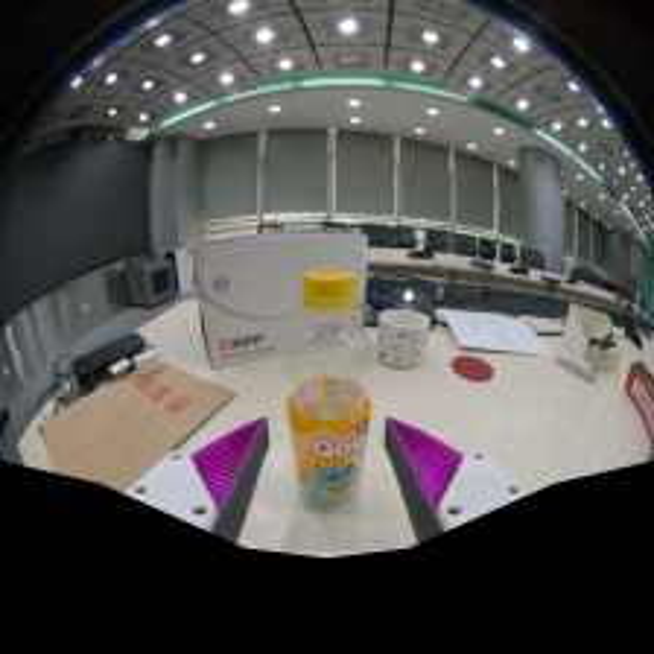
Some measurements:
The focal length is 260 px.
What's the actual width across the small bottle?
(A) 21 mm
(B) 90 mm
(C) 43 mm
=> (C) 43 mm
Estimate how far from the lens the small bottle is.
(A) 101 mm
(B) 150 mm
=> (B) 150 mm
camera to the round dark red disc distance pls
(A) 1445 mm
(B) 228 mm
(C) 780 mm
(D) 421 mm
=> (D) 421 mm
